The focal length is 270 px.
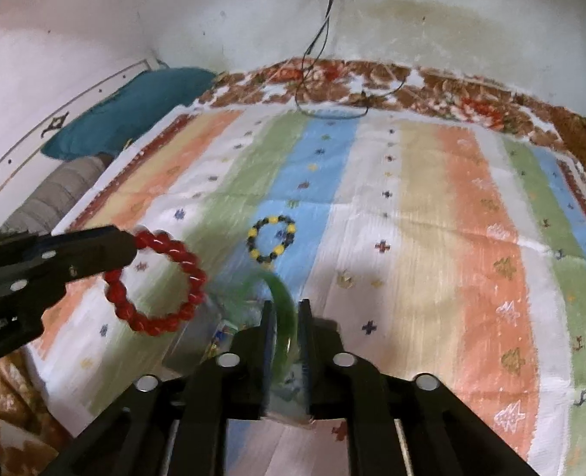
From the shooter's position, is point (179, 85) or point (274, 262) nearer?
point (274, 262)

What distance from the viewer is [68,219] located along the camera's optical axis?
1.595 feet

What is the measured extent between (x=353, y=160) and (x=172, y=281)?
0.375 m

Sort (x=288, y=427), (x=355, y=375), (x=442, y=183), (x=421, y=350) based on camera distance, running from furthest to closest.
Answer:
(x=442, y=183), (x=421, y=350), (x=288, y=427), (x=355, y=375)

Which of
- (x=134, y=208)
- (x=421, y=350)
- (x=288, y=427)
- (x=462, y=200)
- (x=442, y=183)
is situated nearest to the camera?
(x=288, y=427)

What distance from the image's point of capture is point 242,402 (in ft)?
0.208

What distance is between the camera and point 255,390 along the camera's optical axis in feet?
0.222

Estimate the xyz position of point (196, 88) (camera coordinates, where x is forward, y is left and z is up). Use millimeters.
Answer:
(846, 365, 570)

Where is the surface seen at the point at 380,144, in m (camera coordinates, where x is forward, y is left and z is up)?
(0.509, -0.182, 0.195)

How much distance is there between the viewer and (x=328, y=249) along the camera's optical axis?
344mm

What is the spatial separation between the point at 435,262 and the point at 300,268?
17.6 cm

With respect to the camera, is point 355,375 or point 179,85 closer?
point 355,375

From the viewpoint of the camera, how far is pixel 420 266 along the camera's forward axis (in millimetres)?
303

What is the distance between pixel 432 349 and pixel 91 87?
4.323 ft

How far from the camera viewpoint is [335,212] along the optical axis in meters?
0.387

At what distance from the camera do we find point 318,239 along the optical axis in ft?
1.174

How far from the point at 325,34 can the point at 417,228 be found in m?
0.823

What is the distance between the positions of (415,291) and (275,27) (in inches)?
39.37

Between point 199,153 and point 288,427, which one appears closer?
point 288,427

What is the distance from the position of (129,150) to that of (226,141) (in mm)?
328

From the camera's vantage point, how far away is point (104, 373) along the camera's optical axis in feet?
0.779

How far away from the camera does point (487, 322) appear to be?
9.41 inches

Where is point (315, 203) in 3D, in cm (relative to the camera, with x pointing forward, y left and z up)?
(40.8, -3.4, 5.4)
